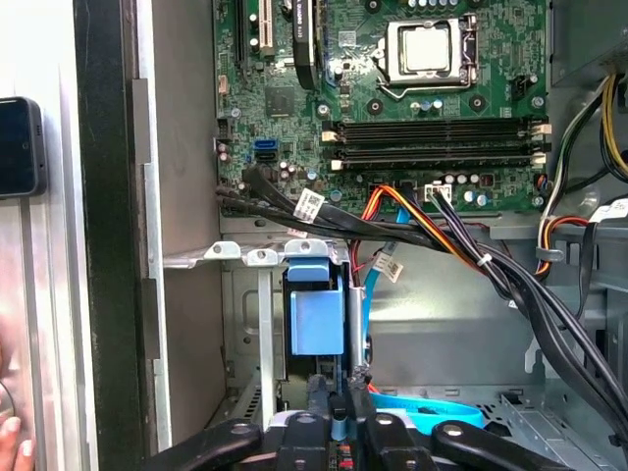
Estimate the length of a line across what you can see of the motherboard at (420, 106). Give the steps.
Real size ≈ 24.3 cm
Endpoints: (217, 106), (545, 106)
Size in the image = 545 − 217 = 328 px
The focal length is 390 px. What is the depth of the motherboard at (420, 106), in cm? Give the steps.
Depth = focal length × real size ÷ size in the image = 390 × 24.3 ÷ 328 = 28.9 cm
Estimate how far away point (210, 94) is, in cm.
28.6
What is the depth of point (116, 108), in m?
0.140
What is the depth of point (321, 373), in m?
0.163
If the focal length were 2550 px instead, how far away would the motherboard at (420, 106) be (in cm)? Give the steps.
Depth = focal length × real size ÷ size in the image = 2550 × 24.3 ÷ 328 = 188.9 cm
